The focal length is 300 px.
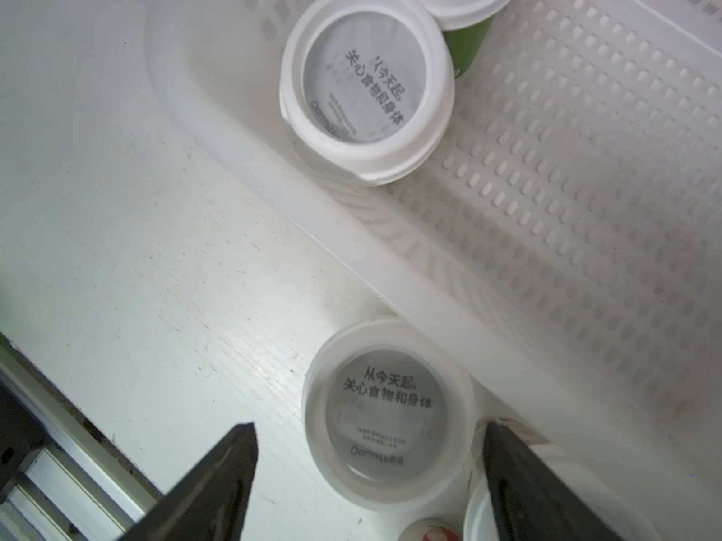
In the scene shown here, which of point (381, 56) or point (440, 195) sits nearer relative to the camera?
point (381, 56)

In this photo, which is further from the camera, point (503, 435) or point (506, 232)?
point (506, 232)

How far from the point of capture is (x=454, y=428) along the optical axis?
0.123 metres

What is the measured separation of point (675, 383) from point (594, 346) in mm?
49

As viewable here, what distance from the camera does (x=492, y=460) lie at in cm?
9.3

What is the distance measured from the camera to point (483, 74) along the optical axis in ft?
0.649

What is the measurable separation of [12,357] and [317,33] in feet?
0.946

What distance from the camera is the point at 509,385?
8.4 cm

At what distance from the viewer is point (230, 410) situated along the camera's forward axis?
203 millimetres

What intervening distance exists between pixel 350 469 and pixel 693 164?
0.258 meters

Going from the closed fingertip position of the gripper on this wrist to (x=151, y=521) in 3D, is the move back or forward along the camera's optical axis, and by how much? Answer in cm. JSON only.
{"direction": "back", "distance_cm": 3.3}

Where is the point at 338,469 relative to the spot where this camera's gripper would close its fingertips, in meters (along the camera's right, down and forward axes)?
(-0.010, 0.023, 0.025)

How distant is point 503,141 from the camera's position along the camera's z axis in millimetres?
195

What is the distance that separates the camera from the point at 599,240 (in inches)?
7.37

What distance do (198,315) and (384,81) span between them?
0.587 ft

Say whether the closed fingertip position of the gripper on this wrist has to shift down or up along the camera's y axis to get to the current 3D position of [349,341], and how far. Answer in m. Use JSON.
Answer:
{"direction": "up", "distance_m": 0.023}

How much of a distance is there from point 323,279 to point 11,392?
9.08 inches

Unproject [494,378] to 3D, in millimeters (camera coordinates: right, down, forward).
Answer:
(37, 28, 84)

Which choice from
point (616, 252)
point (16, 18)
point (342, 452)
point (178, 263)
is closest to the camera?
point (342, 452)

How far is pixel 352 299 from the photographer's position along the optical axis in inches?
7.87

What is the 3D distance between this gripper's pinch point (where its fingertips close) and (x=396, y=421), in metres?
0.035

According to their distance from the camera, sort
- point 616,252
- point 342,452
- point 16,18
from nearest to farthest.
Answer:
1. point 342,452
2. point 616,252
3. point 16,18

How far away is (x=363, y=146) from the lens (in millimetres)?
118

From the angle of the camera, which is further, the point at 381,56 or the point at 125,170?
the point at 125,170

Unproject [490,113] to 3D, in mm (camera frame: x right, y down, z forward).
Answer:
(84, -95, 196)

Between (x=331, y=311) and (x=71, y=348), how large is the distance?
18.7 cm

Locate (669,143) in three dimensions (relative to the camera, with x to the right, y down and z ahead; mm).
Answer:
(193, -74, 187)
